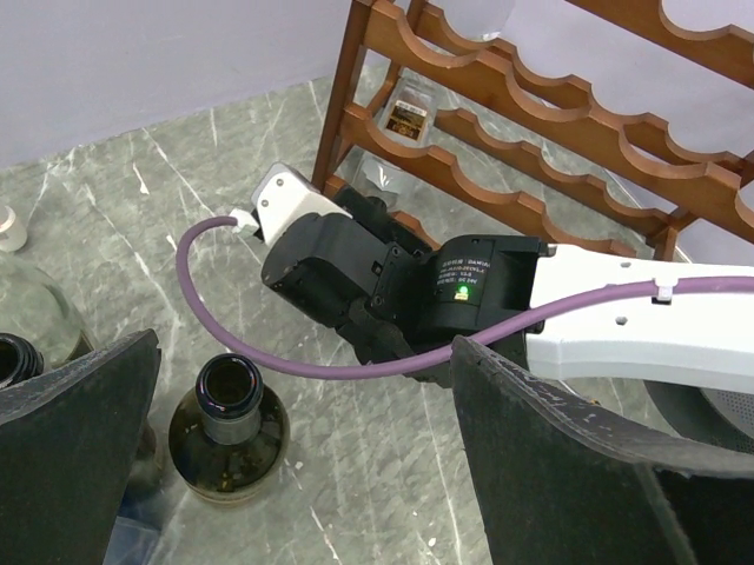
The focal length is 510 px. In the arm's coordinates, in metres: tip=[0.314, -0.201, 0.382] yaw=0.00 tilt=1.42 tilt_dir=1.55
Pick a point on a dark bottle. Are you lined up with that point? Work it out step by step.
Dark bottle: at (230, 429)
Where the gripper would land, going straight down: (261, 464)
Error right in the image ≈ -0.020 m
Error up in the image ≈ 0.001 m
Image right, in the arm's axes = (cos(yaw), sin(yaw)) = (cos(0.00), sin(0.00)) = (1.000, 0.000)
Image up, in the arm's axes = (-sin(yaw), cos(yaw)) = (0.000, 1.000)
Move = error right × image right + error up × image up = -0.020 × (1.000, 0.000) + 0.001 × (0.000, 1.000) = (-0.020, 0.001) m
Goal = tip + move = (0.314, -0.201) + (-0.020, 0.001) = (0.294, -0.200) m
Distance to move = √((-0.020)² + 0.001²) = 0.02002 m
Lined up (within 0.02 m)? 0.02002 ≥ 0.02, so no
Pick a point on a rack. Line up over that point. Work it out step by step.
Rack: at (698, 179)
Where the gripper would land, going straight down: (261, 464)
Error right in the image ≈ 0.307 m
Error up in the image ≈ 0.204 m
Image right, in the arm's axes = (cos(yaw), sin(yaw)) = (cos(0.00), sin(0.00)) = (1.000, 0.000)
Image up, in the arm's axes = (-sin(yaw), cos(yaw)) = (0.000, 1.000)
Move = error right × image right + error up × image up = 0.307 × (1.000, 0.000) + 0.204 × (0.000, 1.000) = (0.307, 0.204) m
Goal = tip + move = (0.314, -0.201) + (0.307, 0.204) = (0.621, 0.003) m
Distance to move = √(0.307² + 0.204²) = 0.369 m
Lined up already (within 0.02 m)? 0.369 ≥ 0.02, so no
